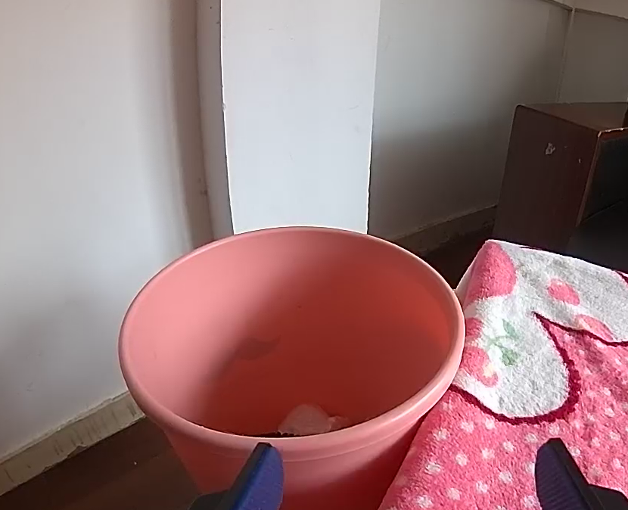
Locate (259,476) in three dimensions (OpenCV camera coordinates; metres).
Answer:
(-0.014, 0.050, 0.099)

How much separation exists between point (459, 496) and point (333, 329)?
0.230m

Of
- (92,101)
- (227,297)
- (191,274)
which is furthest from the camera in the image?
(92,101)

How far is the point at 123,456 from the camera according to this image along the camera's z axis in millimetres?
802

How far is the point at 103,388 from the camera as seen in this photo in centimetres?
82.2

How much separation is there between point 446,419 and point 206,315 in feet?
0.733

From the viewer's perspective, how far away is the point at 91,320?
2.500ft

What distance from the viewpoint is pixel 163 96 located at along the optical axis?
68.8cm

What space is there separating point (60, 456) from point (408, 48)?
1186 mm

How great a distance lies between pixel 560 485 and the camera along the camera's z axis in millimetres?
83

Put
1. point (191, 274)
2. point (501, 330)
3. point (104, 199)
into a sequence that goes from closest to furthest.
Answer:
point (501, 330) → point (191, 274) → point (104, 199)

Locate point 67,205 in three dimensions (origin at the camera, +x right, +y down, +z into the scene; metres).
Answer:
(-0.392, -0.090, 0.664)

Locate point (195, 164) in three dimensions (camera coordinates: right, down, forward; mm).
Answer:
(-204, -156, 770)

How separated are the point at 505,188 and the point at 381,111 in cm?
37.9

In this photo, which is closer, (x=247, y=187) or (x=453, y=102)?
(x=247, y=187)

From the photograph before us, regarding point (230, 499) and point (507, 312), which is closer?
point (230, 499)

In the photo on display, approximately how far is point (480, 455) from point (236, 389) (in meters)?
0.265

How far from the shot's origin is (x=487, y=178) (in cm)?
146.9

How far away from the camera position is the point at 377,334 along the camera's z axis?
389mm

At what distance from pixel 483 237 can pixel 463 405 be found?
130.8 centimetres

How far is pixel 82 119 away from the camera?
0.626 meters

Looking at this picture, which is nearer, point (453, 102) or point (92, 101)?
point (92, 101)

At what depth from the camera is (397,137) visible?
3.853 ft
